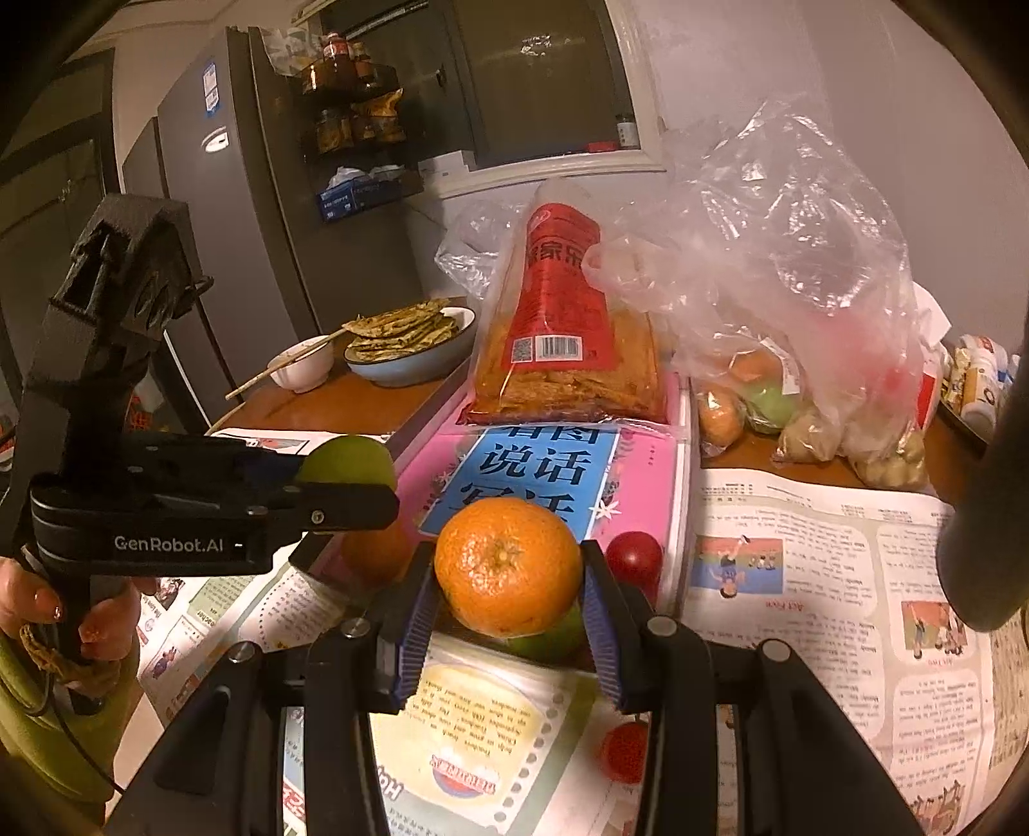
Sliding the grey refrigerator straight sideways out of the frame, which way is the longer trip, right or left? right
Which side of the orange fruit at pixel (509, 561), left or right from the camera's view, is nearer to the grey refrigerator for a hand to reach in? left
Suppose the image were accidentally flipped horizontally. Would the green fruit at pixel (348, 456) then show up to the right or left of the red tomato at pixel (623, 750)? right
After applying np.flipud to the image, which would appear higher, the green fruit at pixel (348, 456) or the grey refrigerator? the green fruit
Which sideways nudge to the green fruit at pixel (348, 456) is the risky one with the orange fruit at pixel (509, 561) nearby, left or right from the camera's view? right
